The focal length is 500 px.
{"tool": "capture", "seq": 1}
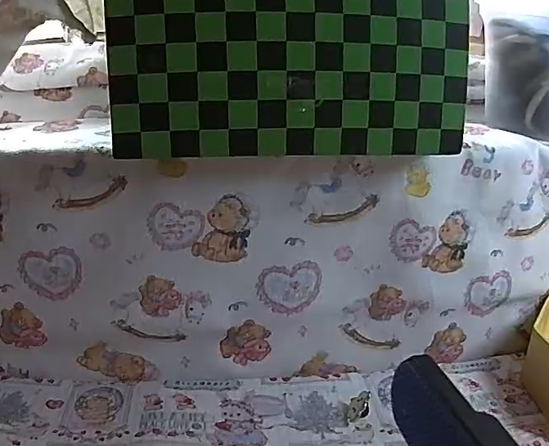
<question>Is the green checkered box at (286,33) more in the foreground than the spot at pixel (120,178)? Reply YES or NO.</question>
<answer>YES.</answer>
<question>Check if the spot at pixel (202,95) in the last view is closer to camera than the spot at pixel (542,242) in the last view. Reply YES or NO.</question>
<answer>YES.</answer>
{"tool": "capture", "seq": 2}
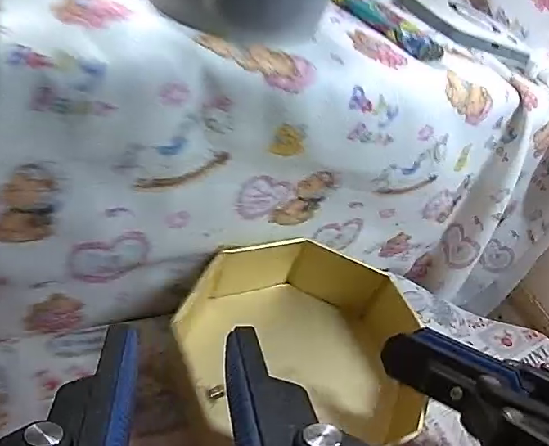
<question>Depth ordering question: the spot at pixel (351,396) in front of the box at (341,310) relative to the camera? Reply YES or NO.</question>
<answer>YES.</answer>
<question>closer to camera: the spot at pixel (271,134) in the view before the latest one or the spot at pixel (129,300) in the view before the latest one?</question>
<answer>The spot at pixel (271,134) in the view before the latest one.</answer>
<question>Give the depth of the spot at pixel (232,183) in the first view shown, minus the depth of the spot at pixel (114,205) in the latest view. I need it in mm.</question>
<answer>66 millimetres.</answer>
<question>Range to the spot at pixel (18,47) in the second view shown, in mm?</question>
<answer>135 millimetres.</answer>
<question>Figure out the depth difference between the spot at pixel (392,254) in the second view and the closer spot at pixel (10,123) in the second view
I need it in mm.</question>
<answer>198 millimetres.</answer>
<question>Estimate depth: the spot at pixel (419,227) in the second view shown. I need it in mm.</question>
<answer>325 millimetres.</answer>
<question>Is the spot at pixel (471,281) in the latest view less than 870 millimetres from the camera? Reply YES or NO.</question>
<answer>YES.</answer>
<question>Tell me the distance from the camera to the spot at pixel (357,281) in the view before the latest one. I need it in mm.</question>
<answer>291 millimetres.</answer>
